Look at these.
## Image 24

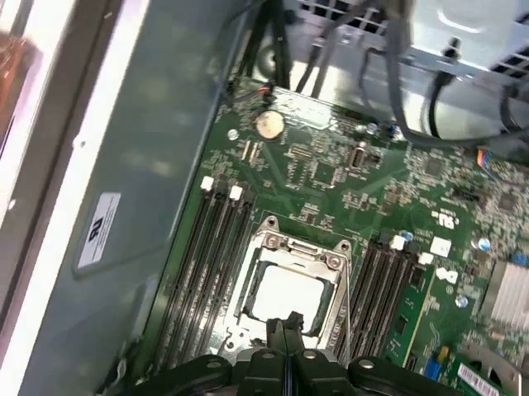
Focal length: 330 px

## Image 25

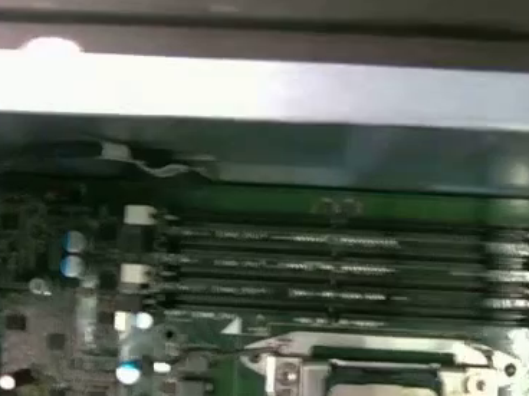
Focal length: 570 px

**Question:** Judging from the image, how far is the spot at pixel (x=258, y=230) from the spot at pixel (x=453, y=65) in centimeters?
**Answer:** roughly 15.5 cm

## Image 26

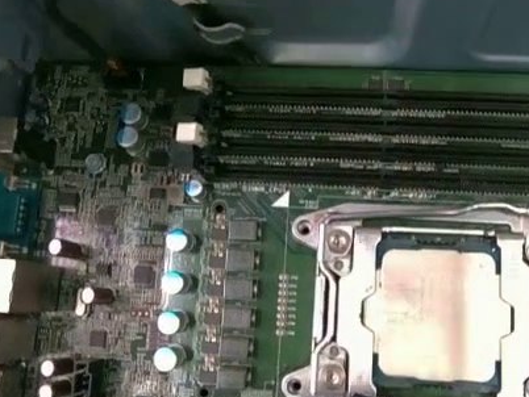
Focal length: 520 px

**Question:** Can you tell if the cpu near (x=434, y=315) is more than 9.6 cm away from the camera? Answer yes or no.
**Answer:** yes

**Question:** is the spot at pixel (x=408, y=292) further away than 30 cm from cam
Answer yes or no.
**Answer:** no

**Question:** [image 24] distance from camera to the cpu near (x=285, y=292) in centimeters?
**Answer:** It's about 23.0 cm away.

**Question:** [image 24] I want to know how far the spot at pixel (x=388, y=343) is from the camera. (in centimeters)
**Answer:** Looks like 22.8 cm.

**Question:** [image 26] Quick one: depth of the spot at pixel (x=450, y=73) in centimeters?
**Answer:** 19.5 cm.

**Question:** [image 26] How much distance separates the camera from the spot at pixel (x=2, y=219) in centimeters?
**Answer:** I'd estimate 19.9 cm.

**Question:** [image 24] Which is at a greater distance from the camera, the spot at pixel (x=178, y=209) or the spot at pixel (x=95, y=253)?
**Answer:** I'd go with the spot at pixel (x=178, y=209).

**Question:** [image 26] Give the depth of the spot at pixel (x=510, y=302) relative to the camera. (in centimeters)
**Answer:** About 16.8 cm from the camera.

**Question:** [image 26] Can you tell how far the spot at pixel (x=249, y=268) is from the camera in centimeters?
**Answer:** About 18.4 cm.

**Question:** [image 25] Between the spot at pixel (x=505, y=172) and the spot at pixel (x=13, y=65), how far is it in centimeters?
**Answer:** ~13.5 cm

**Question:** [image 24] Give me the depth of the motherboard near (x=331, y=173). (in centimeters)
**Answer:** About 24.0 cm.

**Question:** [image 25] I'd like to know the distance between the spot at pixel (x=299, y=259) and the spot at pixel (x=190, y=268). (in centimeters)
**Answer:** They're about 4.1 cm apart.

